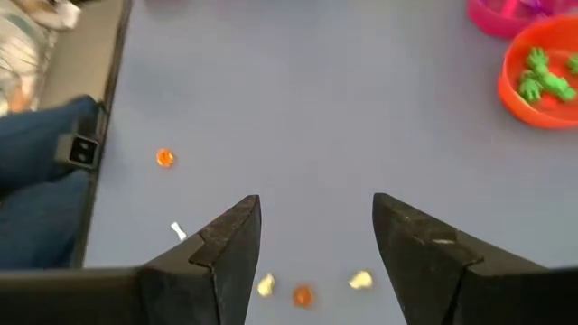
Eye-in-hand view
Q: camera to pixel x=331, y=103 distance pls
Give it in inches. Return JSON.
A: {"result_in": 15.3}
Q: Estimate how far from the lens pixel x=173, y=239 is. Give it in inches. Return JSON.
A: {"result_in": 15.7}
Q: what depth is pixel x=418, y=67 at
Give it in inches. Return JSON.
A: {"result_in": 14.6}
